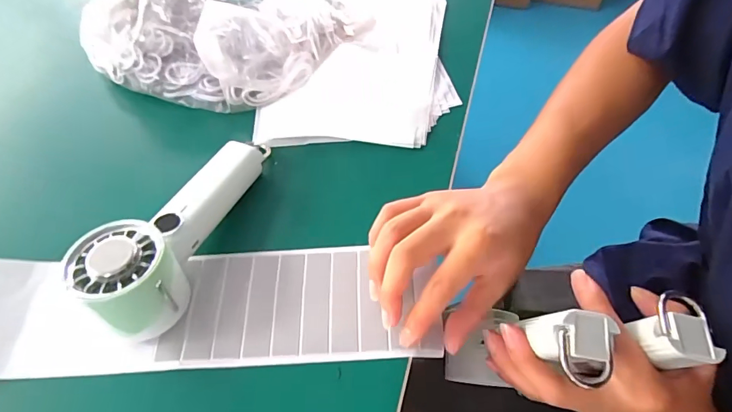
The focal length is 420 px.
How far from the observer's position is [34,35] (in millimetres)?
559

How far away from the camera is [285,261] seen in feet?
1.11

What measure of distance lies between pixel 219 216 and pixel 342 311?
0.412 feet

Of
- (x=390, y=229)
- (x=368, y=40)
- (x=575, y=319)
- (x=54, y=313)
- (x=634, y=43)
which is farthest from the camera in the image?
(x=368, y=40)

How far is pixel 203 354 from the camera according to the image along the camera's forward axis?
0.985 feet

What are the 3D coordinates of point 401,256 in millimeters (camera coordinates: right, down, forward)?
(23, 33, 276)

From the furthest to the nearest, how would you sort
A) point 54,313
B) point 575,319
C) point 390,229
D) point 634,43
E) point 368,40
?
point 368,40, point 634,43, point 54,313, point 390,229, point 575,319

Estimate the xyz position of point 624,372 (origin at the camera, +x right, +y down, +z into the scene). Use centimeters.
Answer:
(16.2, 10.5, 26.5)

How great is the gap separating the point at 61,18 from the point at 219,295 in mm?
481

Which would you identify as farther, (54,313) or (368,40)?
(368,40)

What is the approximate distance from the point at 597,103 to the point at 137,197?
0.49 m

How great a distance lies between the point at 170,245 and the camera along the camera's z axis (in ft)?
1.00

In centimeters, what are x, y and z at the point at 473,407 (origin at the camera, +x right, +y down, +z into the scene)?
(9.9, 18.6, 38.9)

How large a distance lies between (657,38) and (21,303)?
0.54 meters

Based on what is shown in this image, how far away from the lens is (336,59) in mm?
438

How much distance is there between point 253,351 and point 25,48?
0.55 metres

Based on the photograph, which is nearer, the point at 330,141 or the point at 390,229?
the point at 390,229

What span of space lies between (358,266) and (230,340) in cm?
10.8

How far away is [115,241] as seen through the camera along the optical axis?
0.28 meters

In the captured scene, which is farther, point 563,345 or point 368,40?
point 368,40

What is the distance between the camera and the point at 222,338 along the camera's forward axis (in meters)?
0.31

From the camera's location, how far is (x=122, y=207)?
0.49 meters

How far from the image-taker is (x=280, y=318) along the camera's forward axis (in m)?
0.32
